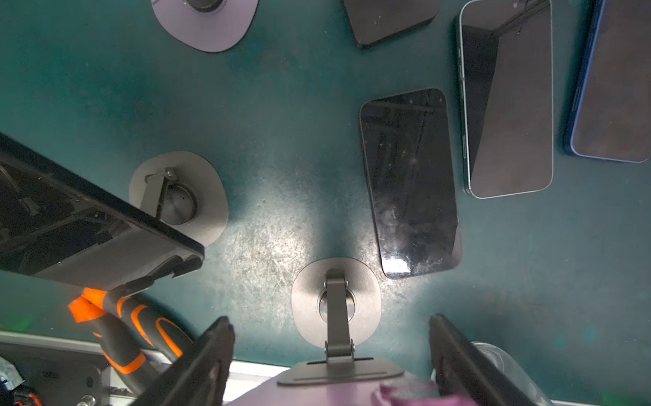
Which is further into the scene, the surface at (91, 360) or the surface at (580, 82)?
the surface at (91, 360)

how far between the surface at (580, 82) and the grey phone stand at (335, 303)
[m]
~0.262 meters

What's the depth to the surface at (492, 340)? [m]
~0.234 meters

